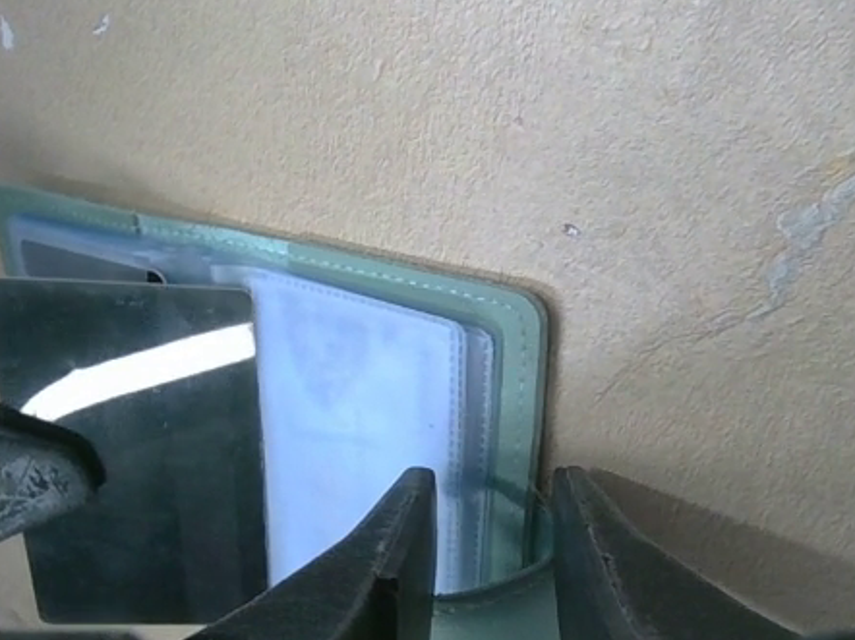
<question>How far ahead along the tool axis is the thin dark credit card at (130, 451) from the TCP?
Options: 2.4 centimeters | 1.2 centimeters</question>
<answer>2.4 centimeters</answer>
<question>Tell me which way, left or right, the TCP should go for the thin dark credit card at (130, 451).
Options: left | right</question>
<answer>left</answer>
